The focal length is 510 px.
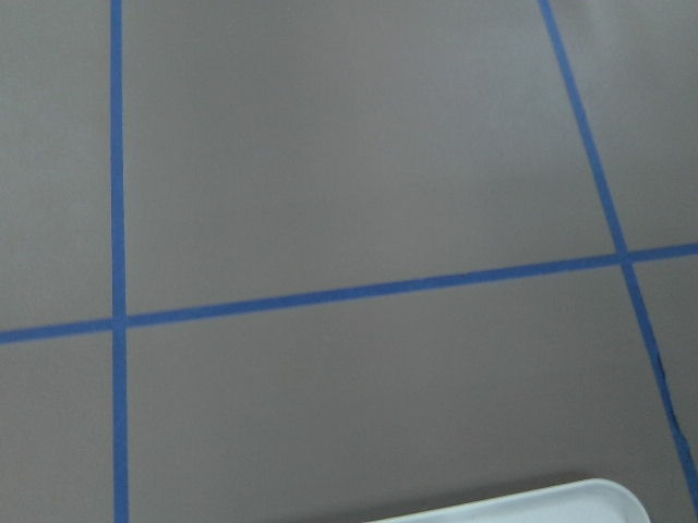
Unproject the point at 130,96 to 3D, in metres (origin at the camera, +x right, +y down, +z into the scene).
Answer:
(-0.190, -0.146, 0.440)

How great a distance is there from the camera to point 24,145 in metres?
0.424

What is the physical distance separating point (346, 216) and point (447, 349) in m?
0.133

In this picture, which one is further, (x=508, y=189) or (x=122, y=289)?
(x=508, y=189)

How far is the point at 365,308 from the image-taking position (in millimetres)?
394

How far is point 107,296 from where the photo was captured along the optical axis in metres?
0.390

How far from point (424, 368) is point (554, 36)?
33.2 cm

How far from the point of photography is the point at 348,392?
376 mm

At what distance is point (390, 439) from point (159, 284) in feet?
0.693

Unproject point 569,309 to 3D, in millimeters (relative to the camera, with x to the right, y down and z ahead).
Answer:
(173, 36, 398)

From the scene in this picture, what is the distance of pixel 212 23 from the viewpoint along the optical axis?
0.464 meters

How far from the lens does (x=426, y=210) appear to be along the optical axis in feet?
1.372

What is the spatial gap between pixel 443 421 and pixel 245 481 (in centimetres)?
14.7

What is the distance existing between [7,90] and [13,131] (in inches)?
1.63

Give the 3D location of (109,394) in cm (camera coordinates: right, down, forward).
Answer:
(-17.5, 9.6, 37.0)

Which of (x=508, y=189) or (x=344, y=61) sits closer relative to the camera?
(x=508, y=189)

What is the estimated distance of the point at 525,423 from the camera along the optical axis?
373 mm

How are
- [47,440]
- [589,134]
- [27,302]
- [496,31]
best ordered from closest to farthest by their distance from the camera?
[47,440]
[27,302]
[589,134]
[496,31]

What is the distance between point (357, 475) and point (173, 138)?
307 mm

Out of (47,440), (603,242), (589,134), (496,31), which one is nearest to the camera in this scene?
(47,440)

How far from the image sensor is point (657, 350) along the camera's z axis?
391mm

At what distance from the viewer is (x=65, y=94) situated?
43.9 cm
